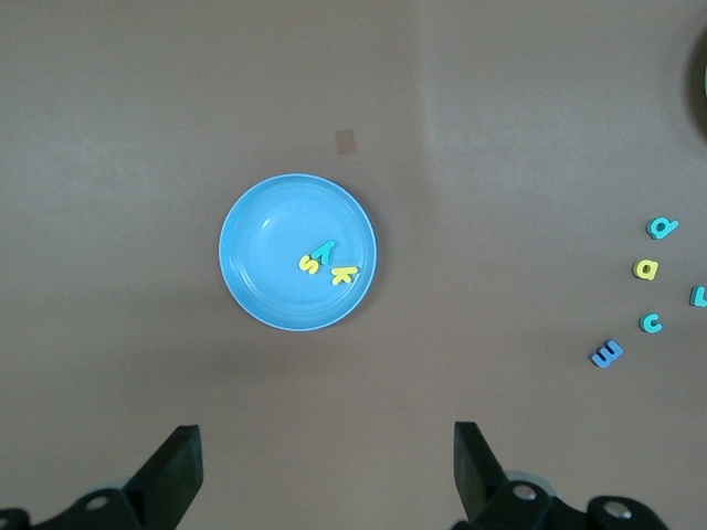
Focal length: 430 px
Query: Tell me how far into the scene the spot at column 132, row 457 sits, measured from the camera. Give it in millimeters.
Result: Somewhere near 599 mm.
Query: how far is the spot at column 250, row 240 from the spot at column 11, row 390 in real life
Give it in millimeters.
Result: About 403 mm.
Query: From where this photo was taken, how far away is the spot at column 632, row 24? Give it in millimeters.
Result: It's about 513 mm away.
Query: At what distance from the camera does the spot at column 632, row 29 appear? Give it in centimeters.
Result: Depth: 51.4 cm.
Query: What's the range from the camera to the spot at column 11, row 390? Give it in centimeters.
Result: 59.1 cm.
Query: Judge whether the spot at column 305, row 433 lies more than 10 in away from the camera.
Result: Yep
